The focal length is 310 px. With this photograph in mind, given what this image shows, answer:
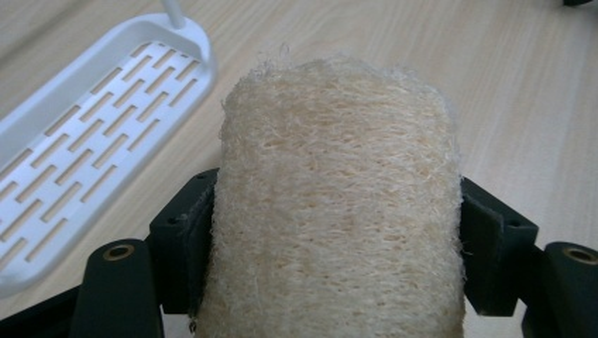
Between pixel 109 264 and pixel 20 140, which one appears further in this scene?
pixel 20 140

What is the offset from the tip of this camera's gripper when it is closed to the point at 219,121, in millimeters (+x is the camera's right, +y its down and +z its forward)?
(-53, -33, 52)

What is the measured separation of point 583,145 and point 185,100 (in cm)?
21.0

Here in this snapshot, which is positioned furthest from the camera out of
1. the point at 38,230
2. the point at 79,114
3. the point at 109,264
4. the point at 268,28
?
the point at 268,28

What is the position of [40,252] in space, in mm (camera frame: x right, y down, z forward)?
(-116, 37, 136)

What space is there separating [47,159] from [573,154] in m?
0.27

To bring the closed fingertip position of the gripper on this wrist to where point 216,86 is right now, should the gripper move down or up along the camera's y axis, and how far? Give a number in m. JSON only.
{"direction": "up", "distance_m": 0.055}

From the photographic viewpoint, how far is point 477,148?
0.517ft

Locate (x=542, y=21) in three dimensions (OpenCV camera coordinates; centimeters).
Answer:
(15.5, -9.4, 19.4)

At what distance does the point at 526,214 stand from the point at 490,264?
9.9 centimetres

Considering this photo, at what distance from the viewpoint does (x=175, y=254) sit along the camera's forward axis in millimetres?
66

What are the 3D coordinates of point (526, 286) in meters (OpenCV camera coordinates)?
(0.050, 0.026, 0.067)

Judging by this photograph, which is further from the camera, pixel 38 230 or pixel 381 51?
pixel 381 51

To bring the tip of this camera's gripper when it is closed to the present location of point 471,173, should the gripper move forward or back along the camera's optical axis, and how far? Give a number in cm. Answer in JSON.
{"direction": "forward", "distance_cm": 3.8}

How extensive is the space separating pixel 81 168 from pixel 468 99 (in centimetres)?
20.9

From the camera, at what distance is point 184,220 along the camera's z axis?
0.223 ft

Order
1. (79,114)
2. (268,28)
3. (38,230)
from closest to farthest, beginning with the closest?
(38,230) < (79,114) < (268,28)

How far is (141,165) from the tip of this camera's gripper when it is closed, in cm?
9.8

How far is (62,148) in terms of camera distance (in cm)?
15.8

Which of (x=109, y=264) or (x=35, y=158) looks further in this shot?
(x=35, y=158)

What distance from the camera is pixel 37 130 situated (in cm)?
15.9

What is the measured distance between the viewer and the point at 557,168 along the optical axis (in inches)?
6.00

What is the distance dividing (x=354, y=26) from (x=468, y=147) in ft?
0.33

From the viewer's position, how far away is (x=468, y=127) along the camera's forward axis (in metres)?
0.16

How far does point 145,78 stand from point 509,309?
193 millimetres

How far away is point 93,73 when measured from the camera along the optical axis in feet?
0.56

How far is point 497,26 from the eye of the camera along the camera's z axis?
19.3 cm
